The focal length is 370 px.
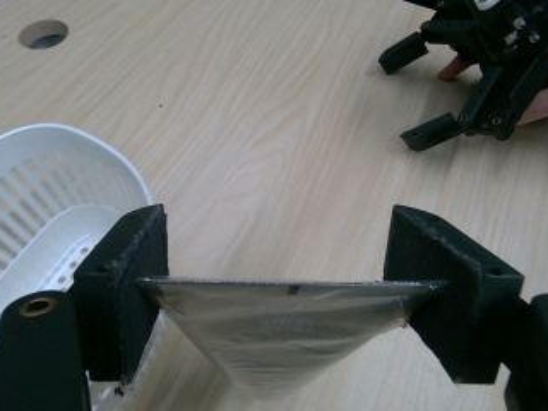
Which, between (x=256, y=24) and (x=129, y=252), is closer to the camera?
(x=129, y=252)

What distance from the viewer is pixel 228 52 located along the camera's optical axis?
1.230ft

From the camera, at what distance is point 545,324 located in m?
0.063

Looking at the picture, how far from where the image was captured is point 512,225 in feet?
0.985

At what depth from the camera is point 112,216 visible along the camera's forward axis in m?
0.242

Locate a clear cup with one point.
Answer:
[279,329]

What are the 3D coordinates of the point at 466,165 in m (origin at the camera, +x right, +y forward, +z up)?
(0.162, 0.326, 0.034)

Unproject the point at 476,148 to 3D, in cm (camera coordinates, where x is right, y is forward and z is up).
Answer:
(17.6, 33.7, 5.0)

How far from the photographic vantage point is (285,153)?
31.6 cm

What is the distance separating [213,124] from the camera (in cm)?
32.4

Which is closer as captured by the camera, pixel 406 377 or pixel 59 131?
pixel 59 131

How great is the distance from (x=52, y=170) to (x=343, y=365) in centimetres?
20.9

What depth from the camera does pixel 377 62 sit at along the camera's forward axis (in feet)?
1.264

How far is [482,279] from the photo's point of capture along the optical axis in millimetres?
70

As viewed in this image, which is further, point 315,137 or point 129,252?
point 315,137

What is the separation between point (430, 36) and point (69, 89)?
0.333 m

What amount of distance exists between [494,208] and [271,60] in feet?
0.785

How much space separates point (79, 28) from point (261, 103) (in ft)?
0.715
